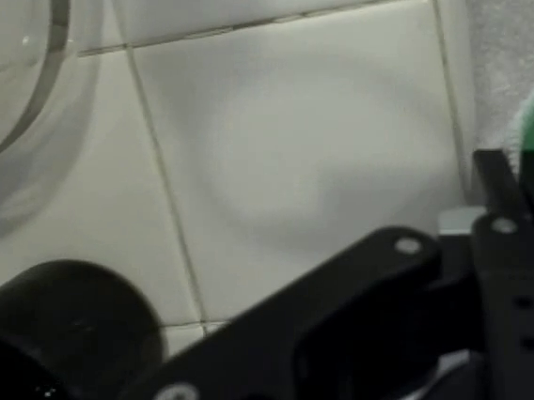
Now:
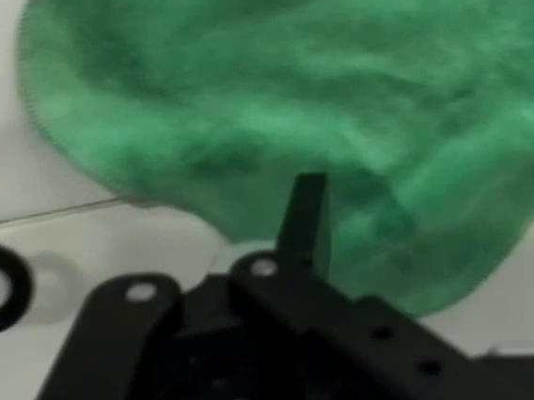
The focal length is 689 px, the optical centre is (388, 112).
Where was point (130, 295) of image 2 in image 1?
on the gripper
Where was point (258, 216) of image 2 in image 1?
hidden
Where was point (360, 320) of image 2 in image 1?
on the gripper
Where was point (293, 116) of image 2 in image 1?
hidden
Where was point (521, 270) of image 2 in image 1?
out of view
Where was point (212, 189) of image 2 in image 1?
hidden
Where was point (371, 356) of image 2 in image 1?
on the gripper
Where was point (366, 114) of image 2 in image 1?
out of view
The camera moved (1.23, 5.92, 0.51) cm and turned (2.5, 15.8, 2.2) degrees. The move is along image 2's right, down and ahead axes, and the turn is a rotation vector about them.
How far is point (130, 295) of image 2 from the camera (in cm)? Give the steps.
In image 1: it moves with the camera, so can't triangulate
Estimated depth: about 10.5 cm
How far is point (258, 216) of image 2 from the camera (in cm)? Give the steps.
In image 1: hidden, so can't triangulate
Estimated depth: about 24.4 cm
